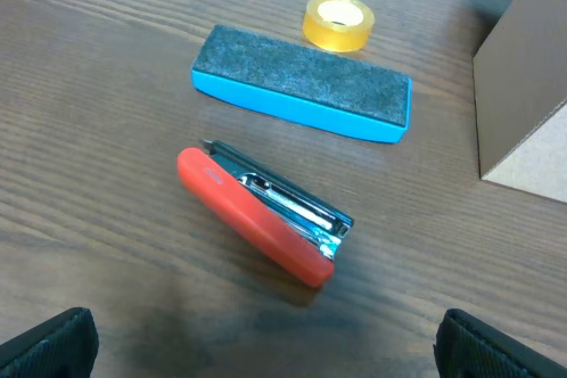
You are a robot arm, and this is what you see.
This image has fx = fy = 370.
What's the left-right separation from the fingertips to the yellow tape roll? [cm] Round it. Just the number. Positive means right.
6
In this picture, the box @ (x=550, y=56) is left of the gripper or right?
right
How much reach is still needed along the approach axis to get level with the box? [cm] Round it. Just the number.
15
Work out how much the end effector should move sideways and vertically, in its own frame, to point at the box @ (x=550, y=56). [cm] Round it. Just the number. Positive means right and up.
(16, 5)
